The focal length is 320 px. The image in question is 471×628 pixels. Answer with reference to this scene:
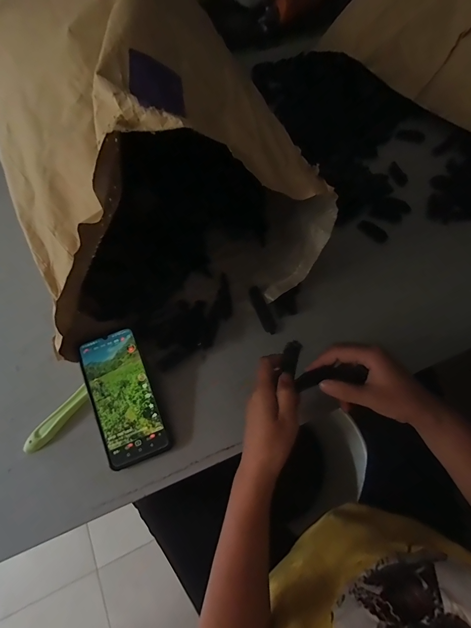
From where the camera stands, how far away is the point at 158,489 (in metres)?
0.40

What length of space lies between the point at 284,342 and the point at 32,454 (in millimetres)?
362

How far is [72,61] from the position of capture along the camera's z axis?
352mm

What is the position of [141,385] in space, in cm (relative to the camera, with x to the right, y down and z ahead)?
(-12.2, 9.3, 41.7)

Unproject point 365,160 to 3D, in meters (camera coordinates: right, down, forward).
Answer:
(0.245, -0.289, 0.604)

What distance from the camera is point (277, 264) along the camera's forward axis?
49.7 cm

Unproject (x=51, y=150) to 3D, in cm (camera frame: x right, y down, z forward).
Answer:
(-21.0, -18.6, 36.6)

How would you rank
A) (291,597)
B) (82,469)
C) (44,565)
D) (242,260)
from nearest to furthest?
(291,597), (82,469), (242,260), (44,565)

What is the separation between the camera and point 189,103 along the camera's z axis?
0.31 m

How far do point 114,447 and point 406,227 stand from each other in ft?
1.88

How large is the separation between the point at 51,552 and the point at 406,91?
138.1cm

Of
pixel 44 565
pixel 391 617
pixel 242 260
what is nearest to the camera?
pixel 391 617

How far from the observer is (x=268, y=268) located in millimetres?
503

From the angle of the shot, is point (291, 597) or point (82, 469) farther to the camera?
point (82, 469)

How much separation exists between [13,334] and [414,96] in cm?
91.0

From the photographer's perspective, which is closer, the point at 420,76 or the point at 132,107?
the point at 132,107

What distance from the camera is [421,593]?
245 millimetres

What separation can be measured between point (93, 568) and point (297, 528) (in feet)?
1.75

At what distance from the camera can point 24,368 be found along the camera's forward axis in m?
0.46

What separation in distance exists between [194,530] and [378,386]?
1.291 ft

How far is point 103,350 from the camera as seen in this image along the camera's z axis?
424 millimetres

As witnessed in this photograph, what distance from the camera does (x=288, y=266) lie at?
0.49 metres

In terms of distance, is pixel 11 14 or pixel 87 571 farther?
pixel 87 571
